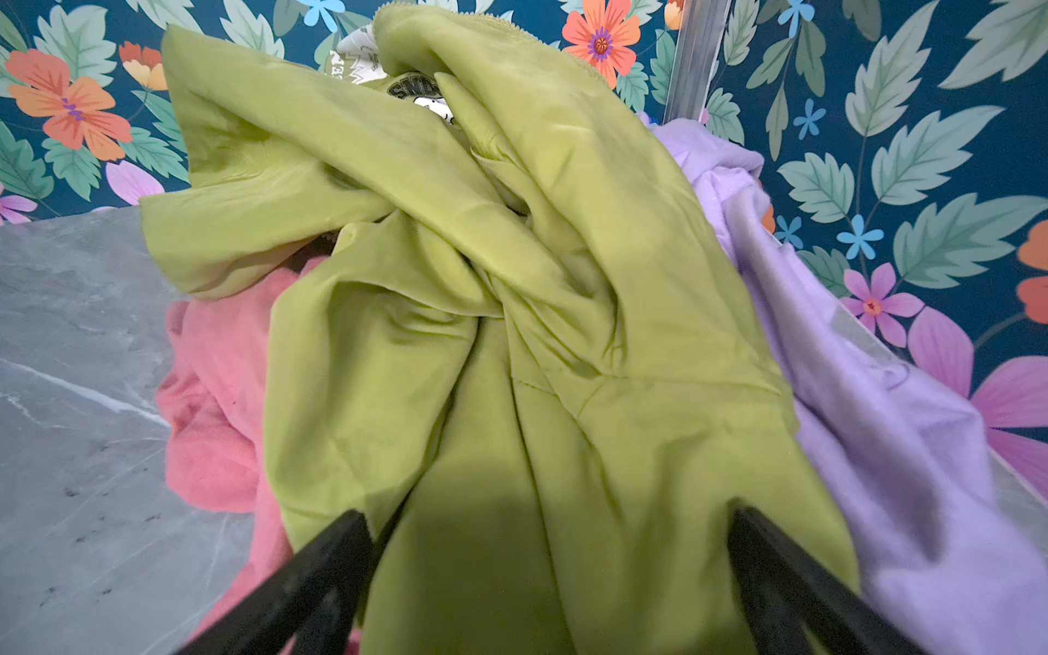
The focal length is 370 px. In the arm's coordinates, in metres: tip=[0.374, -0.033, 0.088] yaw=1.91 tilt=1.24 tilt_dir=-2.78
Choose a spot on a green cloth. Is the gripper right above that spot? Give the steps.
Green cloth: pixel (609, 342)
Going straight down, the gripper lands at: (553, 585)
Offset right in the picture ≈ 0.023 m
Offset up in the picture ≈ 0.047 m
Picture right, in the arm's axes = (cos(yaw), sin(yaw)) = (cos(1.91), sin(1.91)) = (-0.333, 0.943)
Picture up, in the arm's axes = (-sin(yaw), cos(yaw)) = (-0.943, -0.333)
Move = offset right × picture right + offset up × picture up = 0.023 × (-0.333, 0.943) + 0.047 × (-0.943, -0.333) = (-0.052, 0.006) m
Goal = tip + move = (0.374, -0.033) + (-0.052, 0.006) = (0.322, -0.027) m
Length of the move = √((-0.052)² + 0.006²) = 0.052 m
Lined up (within 0.02 m)? 0.052 ≥ 0.02, so no
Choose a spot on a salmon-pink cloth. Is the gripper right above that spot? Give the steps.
Salmon-pink cloth: pixel (220, 446)
Going straight down, the gripper lands at: (553, 585)
Offset right in the picture ≈ -0.155 m
Offset up in the picture ≈ 0.051 m
Picture right, in the arm's axes = (cos(yaw), sin(yaw)) = (cos(1.91), sin(1.91)) = (-0.333, 0.943)
Picture up, in the arm's axes = (-sin(yaw), cos(yaw)) = (-0.943, -0.333)
Move = offset right × picture right + offset up × picture up = -0.155 × (-0.333, 0.943) + 0.051 × (-0.943, -0.333) = (0.004, -0.163) m
Goal = tip + move = (0.374, -0.033) + (0.004, -0.163) = (0.378, -0.196) m
Length of the move = √(0.004² + (-0.163)²) = 0.163 m
Lined up (within 0.02 m)? 0.163 ≥ 0.02, so no
